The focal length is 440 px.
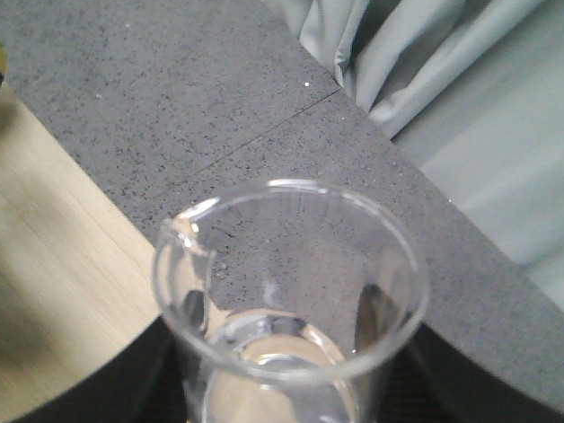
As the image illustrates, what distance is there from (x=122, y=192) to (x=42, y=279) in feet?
0.29

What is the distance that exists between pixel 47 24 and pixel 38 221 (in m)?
0.19

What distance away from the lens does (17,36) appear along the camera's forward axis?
0.34 m

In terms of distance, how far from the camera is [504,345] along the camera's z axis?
43.0 centimetres

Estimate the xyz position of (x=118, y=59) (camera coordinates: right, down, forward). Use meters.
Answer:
(-0.140, -0.130, 0.378)

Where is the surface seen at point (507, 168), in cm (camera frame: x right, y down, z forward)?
(24.0, -4.6, 46.9)

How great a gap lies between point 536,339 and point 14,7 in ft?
1.86

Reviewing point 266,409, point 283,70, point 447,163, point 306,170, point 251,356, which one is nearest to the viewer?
point 266,409

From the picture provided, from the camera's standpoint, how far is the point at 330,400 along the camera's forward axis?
0.260 ft

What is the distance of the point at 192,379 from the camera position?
3.98 inches

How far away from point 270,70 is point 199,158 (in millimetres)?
162

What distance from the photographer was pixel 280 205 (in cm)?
8.7

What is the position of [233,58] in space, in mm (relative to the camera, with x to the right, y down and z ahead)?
(-51, -158, 453)

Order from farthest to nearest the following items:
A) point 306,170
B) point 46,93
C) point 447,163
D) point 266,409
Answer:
point 447,163
point 306,170
point 46,93
point 266,409

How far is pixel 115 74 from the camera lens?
368 millimetres

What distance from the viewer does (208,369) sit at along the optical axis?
10.4cm

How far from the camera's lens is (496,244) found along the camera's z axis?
20.13 inches

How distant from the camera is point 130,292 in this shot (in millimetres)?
266

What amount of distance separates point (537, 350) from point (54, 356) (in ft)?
1.44

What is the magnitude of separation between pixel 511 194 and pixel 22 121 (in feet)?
1.49

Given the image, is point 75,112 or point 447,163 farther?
point 447,163

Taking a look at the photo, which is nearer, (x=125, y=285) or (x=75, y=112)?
(x=125, y=285)

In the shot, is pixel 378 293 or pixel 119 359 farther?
pixel 378 293
